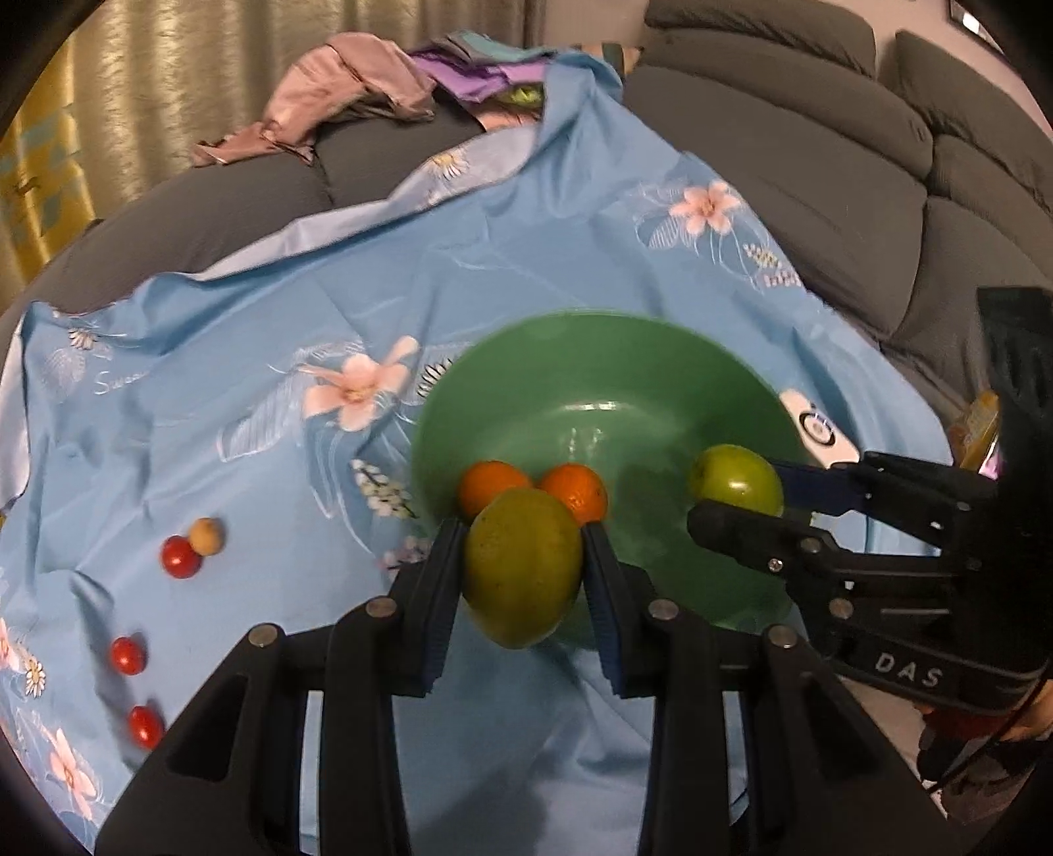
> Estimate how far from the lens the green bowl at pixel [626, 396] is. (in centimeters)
Looks like 28 centimeters.
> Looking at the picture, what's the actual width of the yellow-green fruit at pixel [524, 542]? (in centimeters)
Somewhere near 3 centimeters.
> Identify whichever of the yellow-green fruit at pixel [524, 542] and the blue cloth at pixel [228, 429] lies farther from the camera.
Probably the blue cloth.
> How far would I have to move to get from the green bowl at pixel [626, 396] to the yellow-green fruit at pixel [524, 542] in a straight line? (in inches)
It comes to 8 inches.
